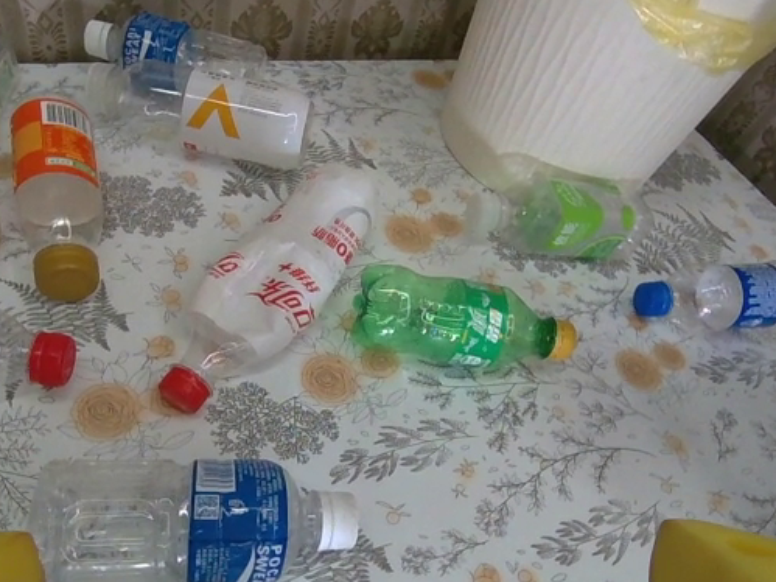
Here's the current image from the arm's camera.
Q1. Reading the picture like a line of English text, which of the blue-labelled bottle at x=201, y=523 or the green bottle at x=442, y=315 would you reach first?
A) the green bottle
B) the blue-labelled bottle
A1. B) the blue-labelled bottle

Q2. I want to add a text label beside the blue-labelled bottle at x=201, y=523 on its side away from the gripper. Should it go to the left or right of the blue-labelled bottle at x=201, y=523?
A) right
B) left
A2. B) left

